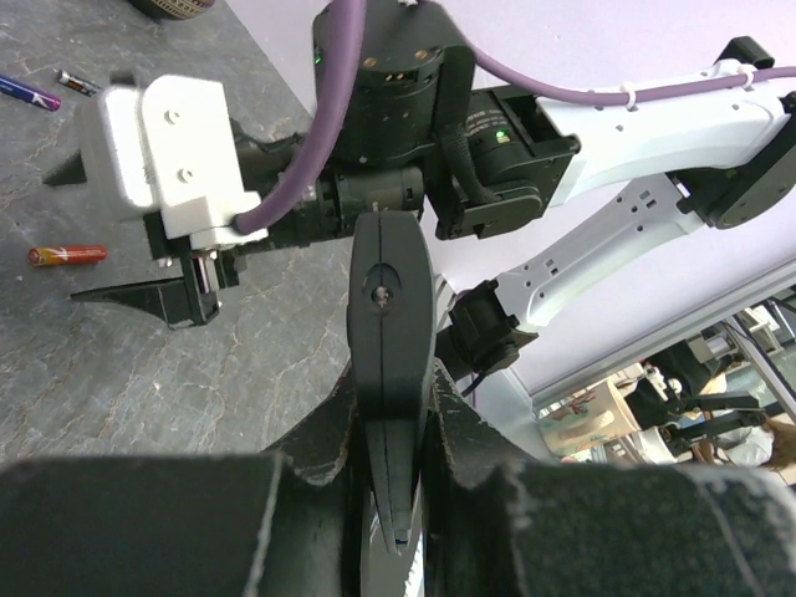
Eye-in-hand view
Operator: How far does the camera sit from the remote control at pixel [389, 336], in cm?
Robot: That's 7.4 centimeters.
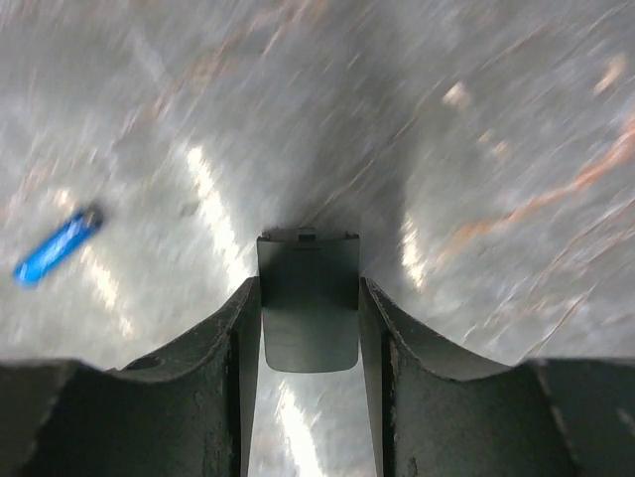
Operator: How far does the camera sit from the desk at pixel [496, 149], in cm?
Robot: That's 13.2 centimeters.
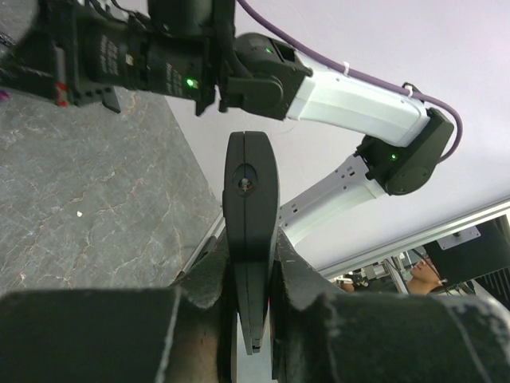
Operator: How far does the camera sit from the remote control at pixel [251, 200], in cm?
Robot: That's 7.9 centimeters.
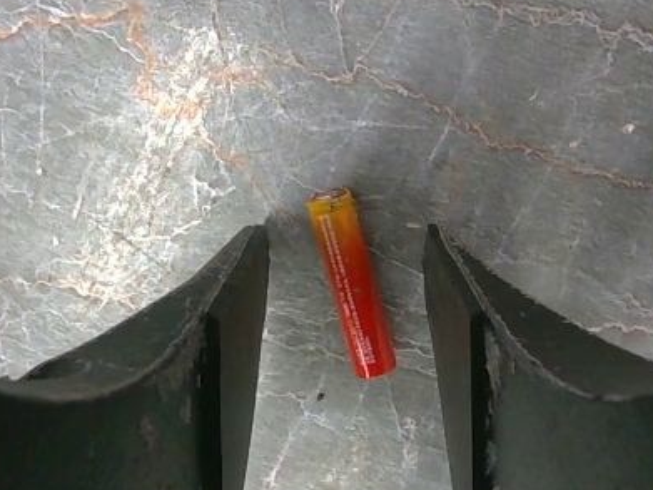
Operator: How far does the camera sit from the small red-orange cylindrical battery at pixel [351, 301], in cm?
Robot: That's 14.6 centimeters.
